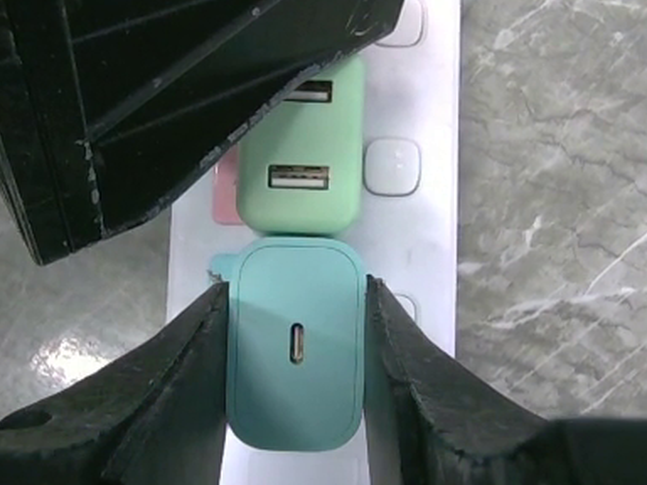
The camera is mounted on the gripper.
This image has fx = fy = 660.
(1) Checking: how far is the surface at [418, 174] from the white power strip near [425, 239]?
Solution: Approximately 0.018 meters.
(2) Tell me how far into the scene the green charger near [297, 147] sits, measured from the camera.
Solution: Approximately 0.139 meters.
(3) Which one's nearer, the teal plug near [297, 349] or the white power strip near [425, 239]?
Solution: The teal plug.
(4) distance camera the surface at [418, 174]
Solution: Approximately 0.179 meters.
